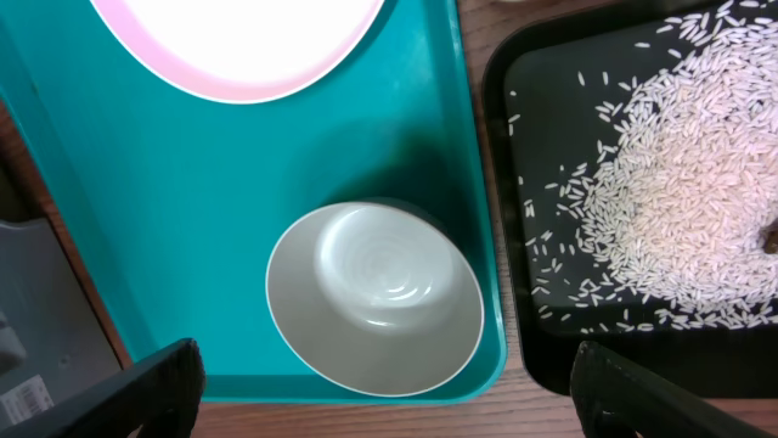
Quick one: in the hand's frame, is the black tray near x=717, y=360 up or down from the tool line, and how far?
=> You'd move 9.5 cm down.
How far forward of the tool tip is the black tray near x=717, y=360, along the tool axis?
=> 9.8 cm more.
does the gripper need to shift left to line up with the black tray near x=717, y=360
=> no
